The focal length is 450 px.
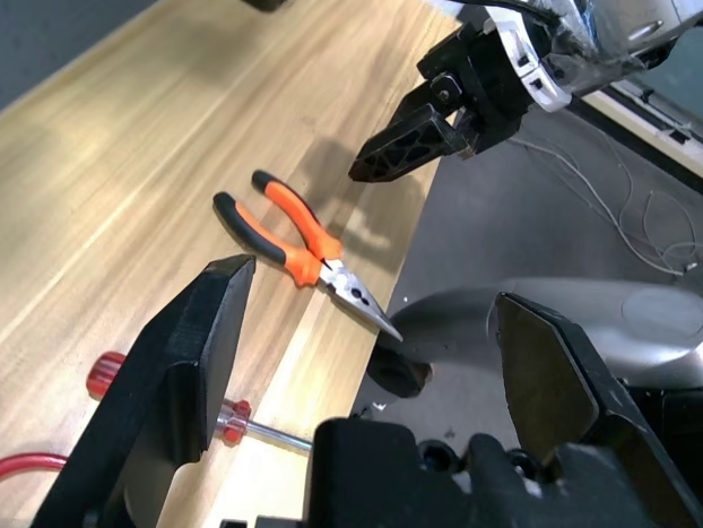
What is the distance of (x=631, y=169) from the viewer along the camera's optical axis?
1760 millimetres

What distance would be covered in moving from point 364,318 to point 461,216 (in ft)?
3.580

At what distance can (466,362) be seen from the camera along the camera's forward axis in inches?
19.58

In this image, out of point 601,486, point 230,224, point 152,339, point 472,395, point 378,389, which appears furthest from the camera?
point 472,395

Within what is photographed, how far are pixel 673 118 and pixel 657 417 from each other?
6.703 ft

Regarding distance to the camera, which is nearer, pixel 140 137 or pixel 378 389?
pixel 140 137

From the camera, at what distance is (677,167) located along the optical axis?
6.098ft

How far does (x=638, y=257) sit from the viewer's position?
1505 millimetres

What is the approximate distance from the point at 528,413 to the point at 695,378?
0.314 meters

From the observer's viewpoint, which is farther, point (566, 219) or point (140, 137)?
point (566, 219)

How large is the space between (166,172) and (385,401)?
20.18 inches

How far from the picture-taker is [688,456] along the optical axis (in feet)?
0.943

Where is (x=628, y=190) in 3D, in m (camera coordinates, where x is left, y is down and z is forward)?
(-1.050, -0.278, 1.692)

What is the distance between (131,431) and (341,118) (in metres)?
0.376

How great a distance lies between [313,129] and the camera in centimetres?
39.0

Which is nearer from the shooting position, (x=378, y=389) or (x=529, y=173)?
(x=378, y=389)

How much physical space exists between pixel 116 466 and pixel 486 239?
4.371 feet

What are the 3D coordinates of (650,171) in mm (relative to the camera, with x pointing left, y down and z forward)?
(-1199, -372, 1792)

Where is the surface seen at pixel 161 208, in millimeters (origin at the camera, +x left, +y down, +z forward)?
(131, -38, 306)

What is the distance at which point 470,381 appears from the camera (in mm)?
1050

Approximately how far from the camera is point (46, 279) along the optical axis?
261 mm

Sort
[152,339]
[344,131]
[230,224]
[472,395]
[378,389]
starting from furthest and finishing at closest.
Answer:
[472,395]
[378,389]
[344,131]
[230,224]
[152,339]

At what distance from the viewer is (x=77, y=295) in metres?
0.261
